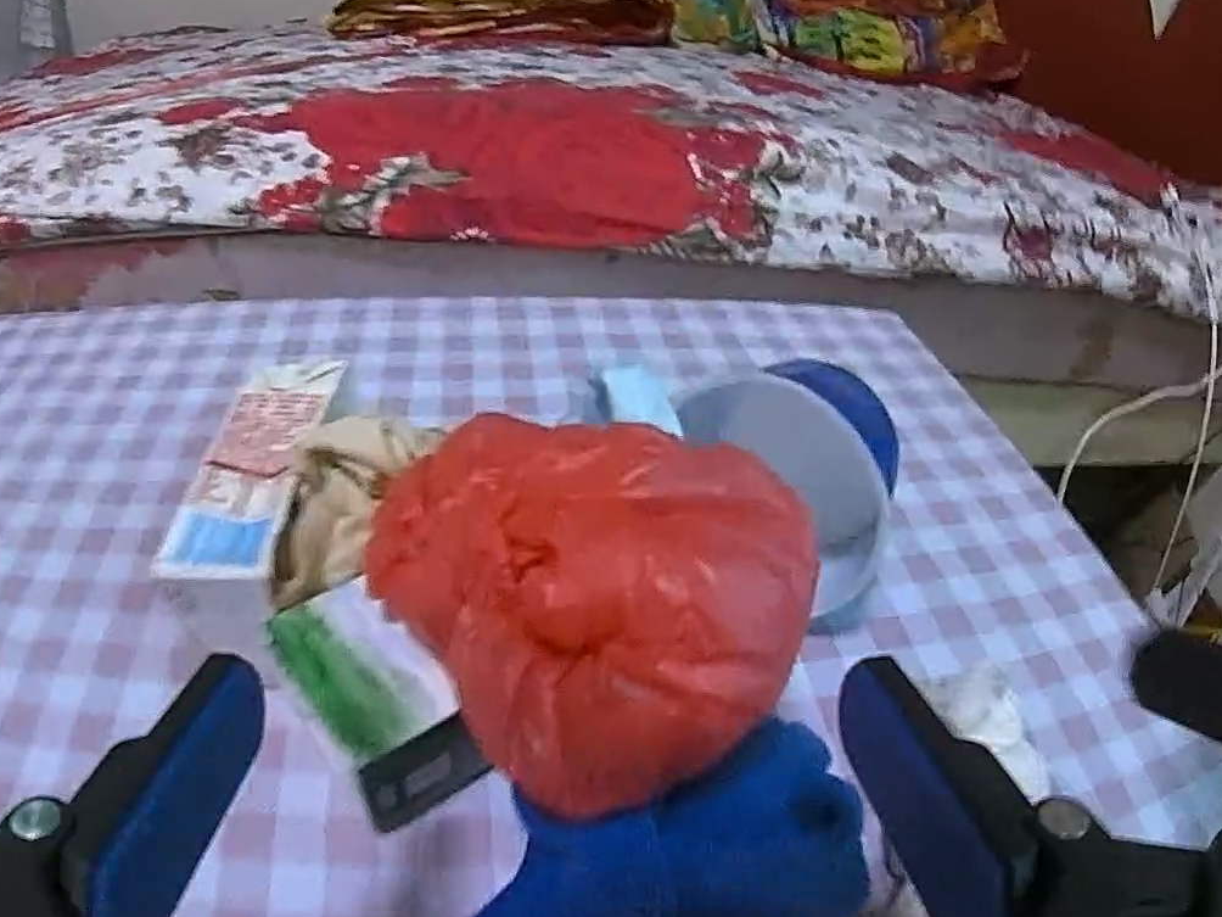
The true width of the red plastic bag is 0.075 metres.
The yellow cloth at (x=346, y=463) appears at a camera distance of 0.213 metres.
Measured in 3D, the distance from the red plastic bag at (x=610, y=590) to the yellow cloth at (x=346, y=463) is 0.110 metres.
